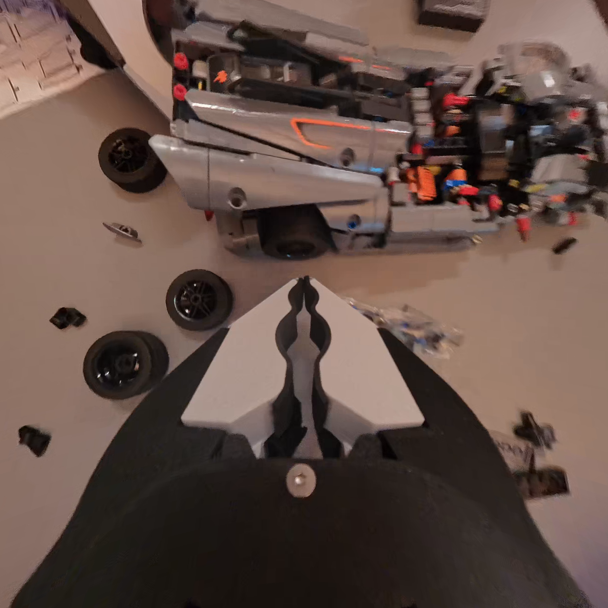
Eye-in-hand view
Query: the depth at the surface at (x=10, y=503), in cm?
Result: 17.2 cm
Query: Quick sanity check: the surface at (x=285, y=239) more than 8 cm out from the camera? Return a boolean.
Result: True
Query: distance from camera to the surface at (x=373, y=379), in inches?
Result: 3.0 in
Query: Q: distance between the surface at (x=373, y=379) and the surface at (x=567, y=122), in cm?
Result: 21.6 cm
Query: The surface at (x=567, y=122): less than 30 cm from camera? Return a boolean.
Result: True
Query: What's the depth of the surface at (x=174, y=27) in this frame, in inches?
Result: 5.8 in
